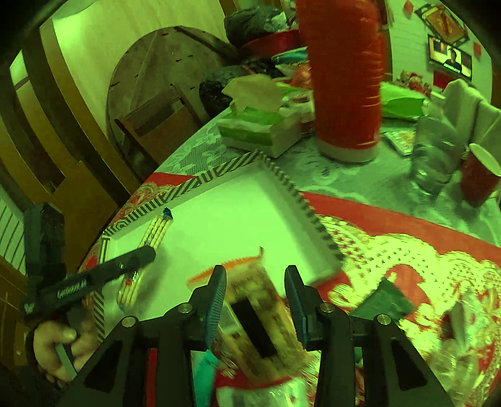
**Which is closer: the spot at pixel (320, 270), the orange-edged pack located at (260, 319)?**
orange-edged pack located at (260, 319)

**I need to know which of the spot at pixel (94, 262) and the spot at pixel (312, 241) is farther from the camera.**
spot at pixel (94, 262)

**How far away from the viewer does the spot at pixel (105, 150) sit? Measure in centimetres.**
61.3

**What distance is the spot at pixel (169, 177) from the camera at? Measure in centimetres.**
40.6

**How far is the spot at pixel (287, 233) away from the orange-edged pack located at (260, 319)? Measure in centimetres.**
12.5

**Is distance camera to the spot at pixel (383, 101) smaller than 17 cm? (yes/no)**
no

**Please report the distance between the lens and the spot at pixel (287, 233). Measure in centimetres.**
23.3

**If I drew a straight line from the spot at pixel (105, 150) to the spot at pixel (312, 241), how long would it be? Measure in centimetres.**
87.3

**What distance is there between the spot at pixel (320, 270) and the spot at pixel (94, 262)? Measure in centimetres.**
42.9

